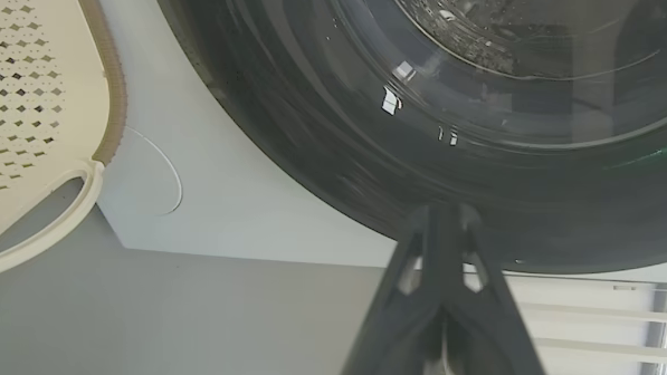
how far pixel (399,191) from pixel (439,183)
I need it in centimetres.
2.8 cm

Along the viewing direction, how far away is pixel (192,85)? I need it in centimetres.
42.3 cm

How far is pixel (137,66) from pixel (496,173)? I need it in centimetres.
27.1 cm

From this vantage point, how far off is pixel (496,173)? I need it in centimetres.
36.2 cm

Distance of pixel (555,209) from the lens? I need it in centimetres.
35.0 cm

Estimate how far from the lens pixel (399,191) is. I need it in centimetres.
37.8 cm

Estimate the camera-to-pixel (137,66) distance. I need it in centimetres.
42.9 cm

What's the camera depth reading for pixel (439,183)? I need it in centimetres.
37.2 cm

